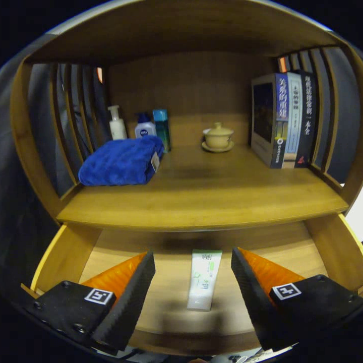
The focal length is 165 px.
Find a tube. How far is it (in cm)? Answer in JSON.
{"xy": [204, 278], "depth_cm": 24.9}
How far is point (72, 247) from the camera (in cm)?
25.6
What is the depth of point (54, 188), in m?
0.247
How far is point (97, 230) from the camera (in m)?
0.359
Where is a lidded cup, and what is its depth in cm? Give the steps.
Location: (217, 136)
Endpoints: (202, 137), (232, 137)
Apparent size = 232 - 202 = 30 px
Physical size ≈ 8.1 cm
Depth = focal length * physical size / apparent size = 165 * 8.1 / 30 = 44.5 cm
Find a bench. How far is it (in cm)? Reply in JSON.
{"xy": [202, 201], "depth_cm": 26.9}
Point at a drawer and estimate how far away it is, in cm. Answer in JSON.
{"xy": [66, 255], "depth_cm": 23.1}
